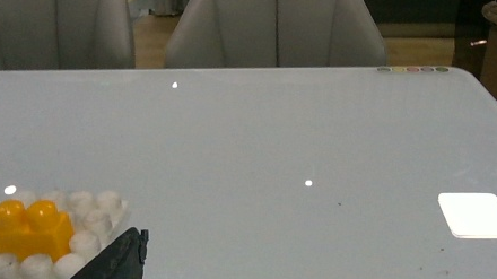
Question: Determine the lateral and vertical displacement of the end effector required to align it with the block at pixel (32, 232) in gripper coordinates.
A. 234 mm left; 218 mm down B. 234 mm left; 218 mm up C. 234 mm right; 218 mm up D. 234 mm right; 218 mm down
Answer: A

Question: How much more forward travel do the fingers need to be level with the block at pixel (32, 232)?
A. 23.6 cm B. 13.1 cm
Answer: A

